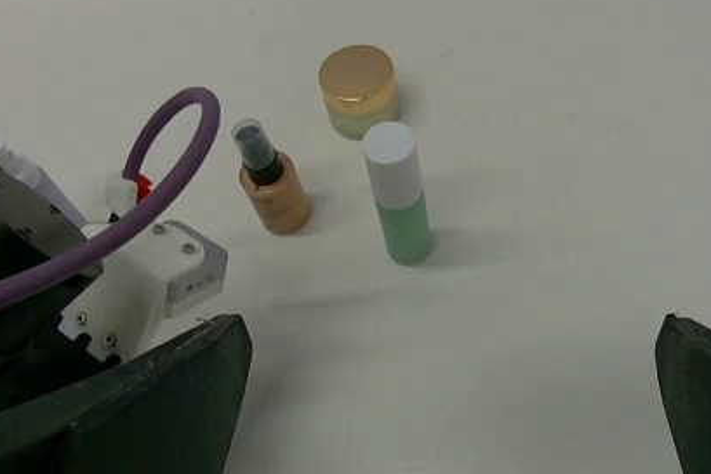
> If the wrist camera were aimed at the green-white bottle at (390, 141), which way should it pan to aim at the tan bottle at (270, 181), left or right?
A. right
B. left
B
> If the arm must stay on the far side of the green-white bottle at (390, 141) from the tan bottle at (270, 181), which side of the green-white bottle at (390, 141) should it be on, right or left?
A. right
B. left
A
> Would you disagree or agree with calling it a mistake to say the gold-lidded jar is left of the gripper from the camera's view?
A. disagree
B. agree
A
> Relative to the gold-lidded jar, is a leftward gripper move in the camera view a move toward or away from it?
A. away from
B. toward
B
